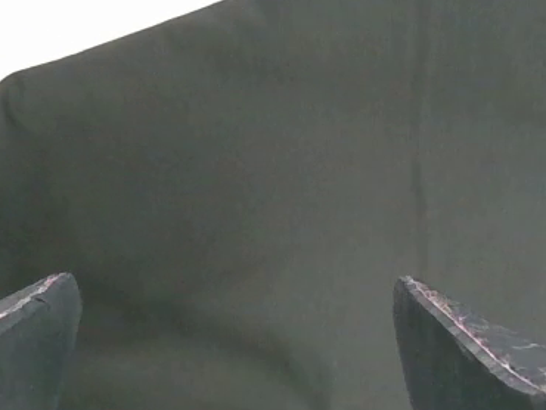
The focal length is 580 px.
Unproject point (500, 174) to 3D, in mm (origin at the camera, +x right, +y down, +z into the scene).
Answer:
(95, -12, 243)

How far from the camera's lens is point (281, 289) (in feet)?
0.797

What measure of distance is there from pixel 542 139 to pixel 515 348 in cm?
17.2

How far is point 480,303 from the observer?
25.4 cm

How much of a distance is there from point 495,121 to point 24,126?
0.185 meters

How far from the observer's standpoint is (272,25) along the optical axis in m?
0.222

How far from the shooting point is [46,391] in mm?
127

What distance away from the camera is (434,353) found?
0.115 meters

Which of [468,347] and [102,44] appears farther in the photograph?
[102,44]

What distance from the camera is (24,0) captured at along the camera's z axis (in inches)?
8.29

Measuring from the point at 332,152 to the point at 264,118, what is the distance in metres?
0.031

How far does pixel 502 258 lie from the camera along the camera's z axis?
0.822ft

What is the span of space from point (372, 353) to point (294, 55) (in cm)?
13.1

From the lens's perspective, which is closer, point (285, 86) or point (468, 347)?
point (468, 347)

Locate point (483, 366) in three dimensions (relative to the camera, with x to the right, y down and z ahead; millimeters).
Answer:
(33, 25, 90)

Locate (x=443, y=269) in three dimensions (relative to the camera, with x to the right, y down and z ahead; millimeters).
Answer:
(73, 28, 249)

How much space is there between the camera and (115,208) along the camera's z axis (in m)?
0.226

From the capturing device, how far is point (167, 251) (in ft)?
0.767

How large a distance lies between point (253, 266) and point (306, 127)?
0.060 meters

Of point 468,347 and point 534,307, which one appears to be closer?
point 468,347
